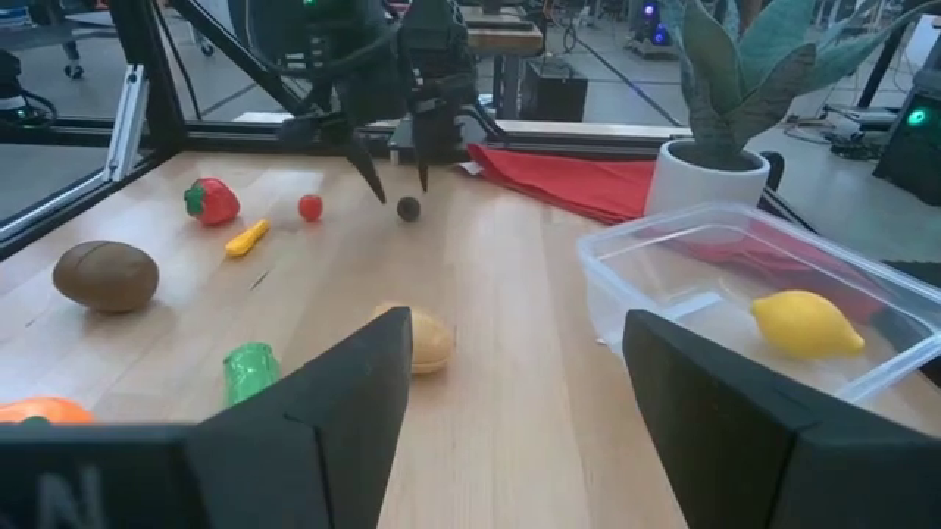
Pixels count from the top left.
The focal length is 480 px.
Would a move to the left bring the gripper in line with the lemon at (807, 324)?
No.
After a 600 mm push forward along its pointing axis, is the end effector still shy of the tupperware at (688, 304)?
No.
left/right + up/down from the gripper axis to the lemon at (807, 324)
It's 208 mm to the right and 90 mm down.
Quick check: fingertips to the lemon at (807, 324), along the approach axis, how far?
175 mm more.
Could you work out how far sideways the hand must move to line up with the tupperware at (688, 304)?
I'd say 163 mm to the right.
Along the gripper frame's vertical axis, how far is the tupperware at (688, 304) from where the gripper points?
It's 109 mm down in the gripper's frame.
